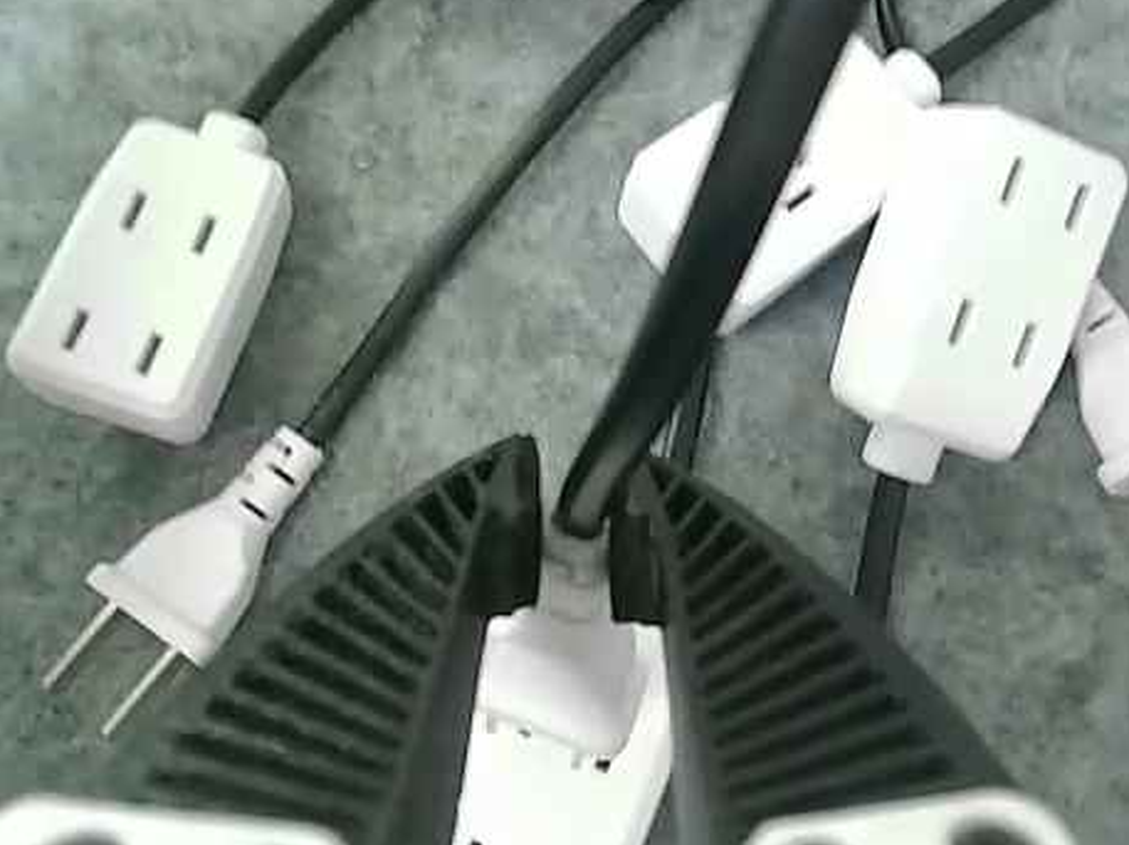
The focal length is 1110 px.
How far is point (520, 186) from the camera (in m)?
0.207
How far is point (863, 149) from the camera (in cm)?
18.0
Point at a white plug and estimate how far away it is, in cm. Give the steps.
Location: (132, 329)
Opposite edges: (94, 416), (231, 115)
Span in the image = √((231 - 94)² + (416 - 115)²) = 331 px
Physical span ≈ 5.8 cm
Depth = focal length × physical span / span in the image = 1110 × 5.8 / 331 = 19.5 cm
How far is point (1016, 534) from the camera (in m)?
0.181
